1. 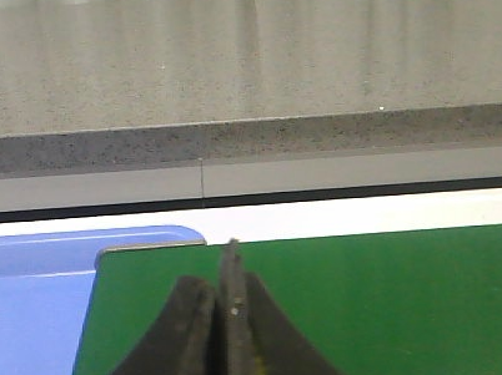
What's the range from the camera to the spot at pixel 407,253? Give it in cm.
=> 41.4 centimetres.
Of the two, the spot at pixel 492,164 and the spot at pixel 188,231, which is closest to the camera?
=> The spot at pixel 188,231.
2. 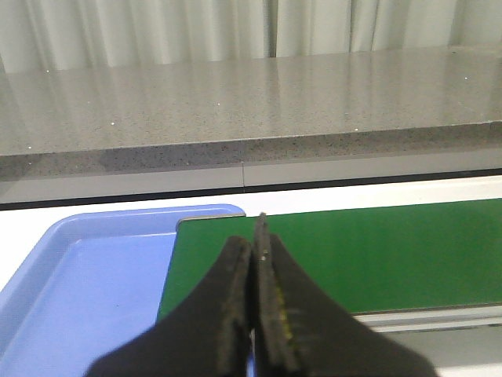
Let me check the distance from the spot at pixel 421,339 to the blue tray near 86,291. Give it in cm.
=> 33.7 centimetres.
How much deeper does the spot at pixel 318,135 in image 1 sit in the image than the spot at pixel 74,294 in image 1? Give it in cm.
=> 10.0 centimetres.
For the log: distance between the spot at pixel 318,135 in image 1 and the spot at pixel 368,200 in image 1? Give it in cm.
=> 8.8 centimetres.
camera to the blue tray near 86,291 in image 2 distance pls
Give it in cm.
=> 42.3 centimetres.
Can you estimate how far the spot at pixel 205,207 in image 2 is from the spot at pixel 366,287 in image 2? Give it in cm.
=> 24.5 centimetres.
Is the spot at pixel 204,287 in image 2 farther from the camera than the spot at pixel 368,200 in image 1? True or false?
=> False.
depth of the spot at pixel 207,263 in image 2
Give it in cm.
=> 36.0 centimetres.
